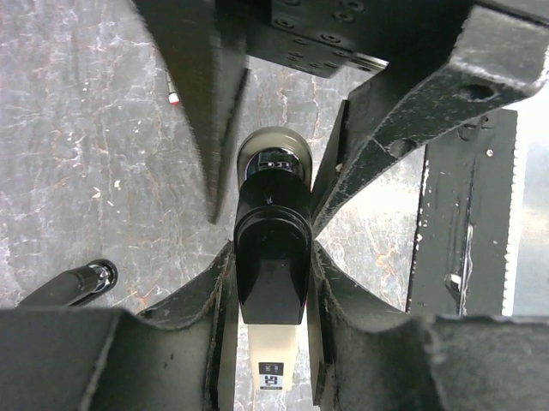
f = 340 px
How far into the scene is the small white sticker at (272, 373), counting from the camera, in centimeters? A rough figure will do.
18

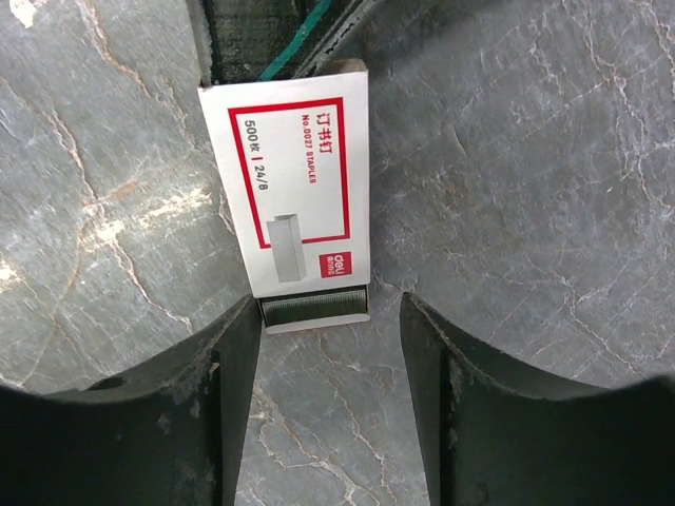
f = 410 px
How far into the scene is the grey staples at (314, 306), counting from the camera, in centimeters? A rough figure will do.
14

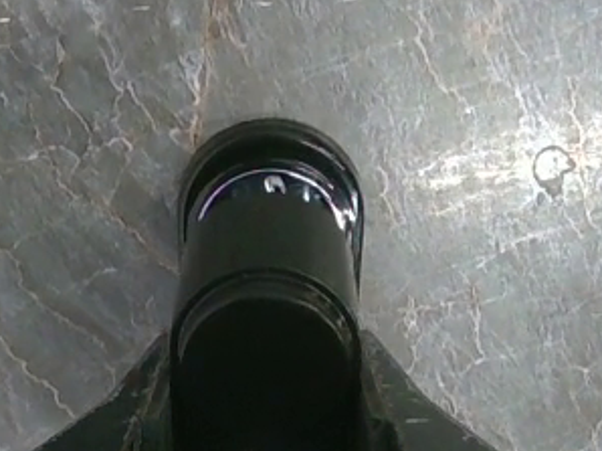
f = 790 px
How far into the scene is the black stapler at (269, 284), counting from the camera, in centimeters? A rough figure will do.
11

